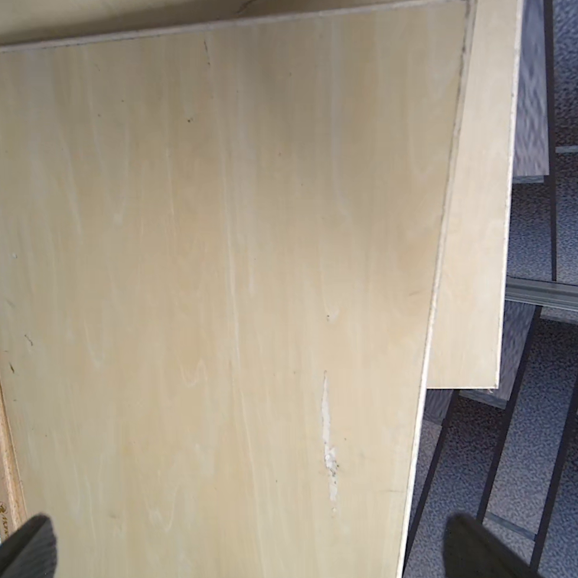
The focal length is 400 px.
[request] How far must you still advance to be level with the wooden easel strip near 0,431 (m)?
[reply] 0.178 meters
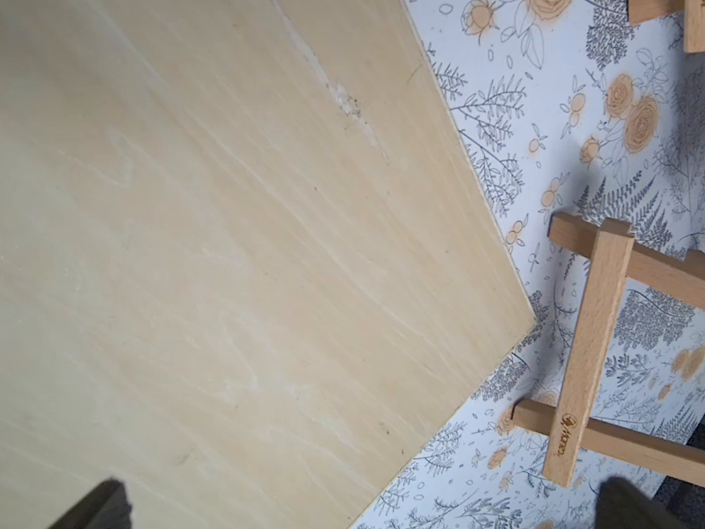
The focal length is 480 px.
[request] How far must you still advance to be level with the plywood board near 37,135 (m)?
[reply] 0.103 meters
